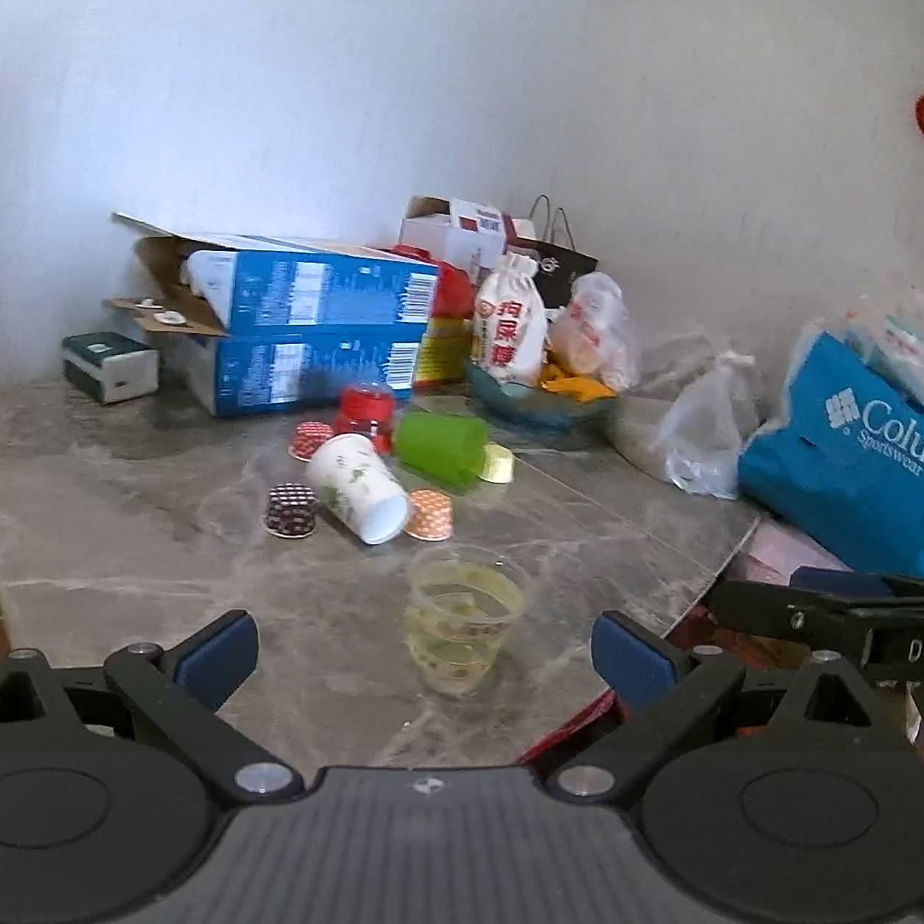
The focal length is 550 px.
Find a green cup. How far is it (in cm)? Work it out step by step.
Location: (441, 445)
Edges: (392, 443), (485, 455)
Size in pixels = √((485 − 392)² + (455 − 443)²) = 94 px
Physical size ≈ 10.1 cm
Depth = focal length × physical size / size in pixels = 550 × 10.1 / 94 = 59.1 cm
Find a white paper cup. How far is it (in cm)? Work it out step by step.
Location: (359, 485)
Edges: (324, 442), (392, 538)
Size in pixels = √((392 − 324)² + (538 − 442)²) = 118 px
Physical size ≈ 10.1 cm
Depth = focal length × physical size / size in pixels = 550 × 10.1 / 118 = 47.1 cm
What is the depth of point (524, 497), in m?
0.594
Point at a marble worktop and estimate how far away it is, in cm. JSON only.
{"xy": [145, 500], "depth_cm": 45.1}
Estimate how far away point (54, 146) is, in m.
0.499
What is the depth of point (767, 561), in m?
0.651
